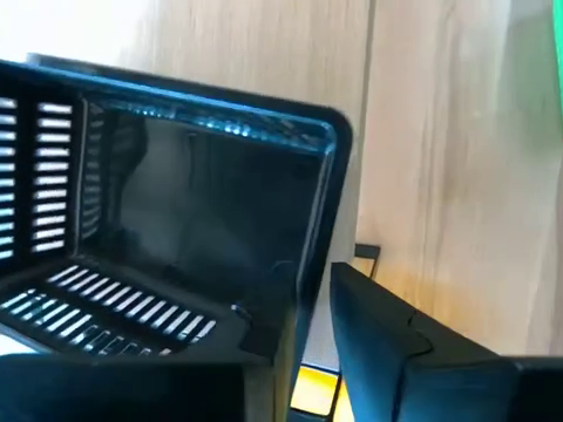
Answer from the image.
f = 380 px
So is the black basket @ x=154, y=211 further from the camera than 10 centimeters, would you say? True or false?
True.
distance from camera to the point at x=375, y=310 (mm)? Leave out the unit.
74
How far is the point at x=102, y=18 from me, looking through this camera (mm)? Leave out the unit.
174
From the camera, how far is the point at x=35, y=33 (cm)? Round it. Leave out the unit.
19
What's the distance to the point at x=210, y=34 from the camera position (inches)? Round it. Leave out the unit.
6
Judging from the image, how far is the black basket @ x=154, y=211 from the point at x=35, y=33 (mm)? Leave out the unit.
106
